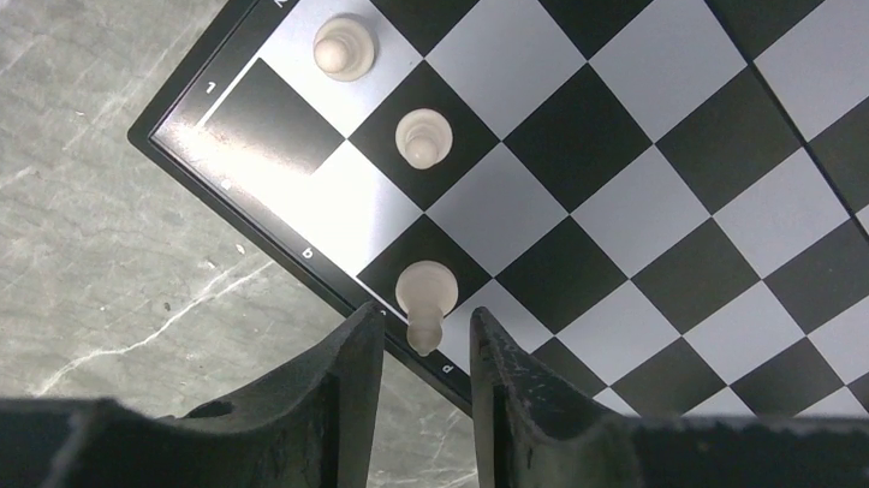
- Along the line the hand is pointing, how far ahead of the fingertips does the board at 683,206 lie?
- The board at 683,206 is 3.1 cm ahead.
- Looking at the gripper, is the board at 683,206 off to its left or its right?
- That's right.
